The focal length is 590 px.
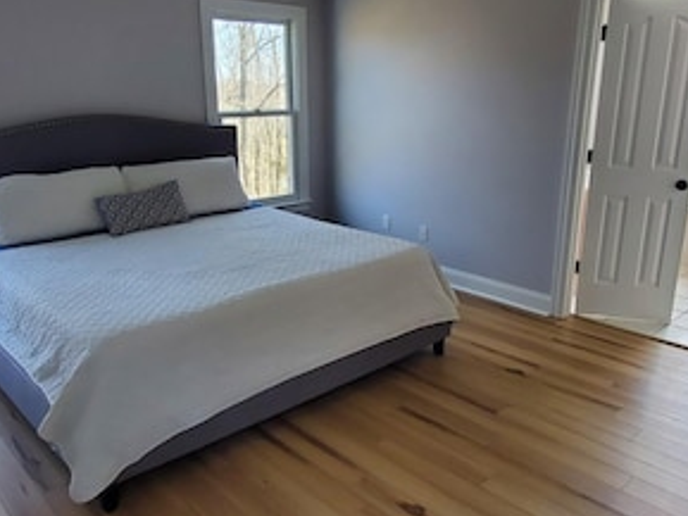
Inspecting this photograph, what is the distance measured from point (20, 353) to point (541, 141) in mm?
2964

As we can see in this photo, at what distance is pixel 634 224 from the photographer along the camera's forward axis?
3.46 meters

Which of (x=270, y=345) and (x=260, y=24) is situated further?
(x=260, y=24)

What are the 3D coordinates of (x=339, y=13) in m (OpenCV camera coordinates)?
(-0.03, -1.92, 4.58)

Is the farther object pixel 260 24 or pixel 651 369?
pixel 260 24

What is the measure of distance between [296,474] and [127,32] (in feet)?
9.67

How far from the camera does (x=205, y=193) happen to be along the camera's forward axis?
3.73 meters

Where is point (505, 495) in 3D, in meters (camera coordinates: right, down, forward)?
(0.58, 0.85, 2.11)

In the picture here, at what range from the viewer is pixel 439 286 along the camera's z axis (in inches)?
119

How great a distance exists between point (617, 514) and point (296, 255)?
65.5 inches

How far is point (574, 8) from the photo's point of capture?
3.25m

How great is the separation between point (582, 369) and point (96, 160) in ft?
10.1

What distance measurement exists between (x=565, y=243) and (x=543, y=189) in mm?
362

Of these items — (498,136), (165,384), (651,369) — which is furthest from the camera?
(498,136)

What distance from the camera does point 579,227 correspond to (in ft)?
11.8

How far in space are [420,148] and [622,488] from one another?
2.71 metres

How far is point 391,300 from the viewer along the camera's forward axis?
281 cm

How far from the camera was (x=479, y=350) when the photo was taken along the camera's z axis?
3252 millimetres

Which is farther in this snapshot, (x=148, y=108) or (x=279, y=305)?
(x=148, y=108)

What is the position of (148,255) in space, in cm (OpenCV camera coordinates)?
(-92, -2, 284)

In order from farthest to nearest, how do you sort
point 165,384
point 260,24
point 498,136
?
point 260,24 → point 498,136 → point 165,384

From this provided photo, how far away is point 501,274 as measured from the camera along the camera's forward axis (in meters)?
3.95

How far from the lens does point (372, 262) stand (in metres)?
2.73
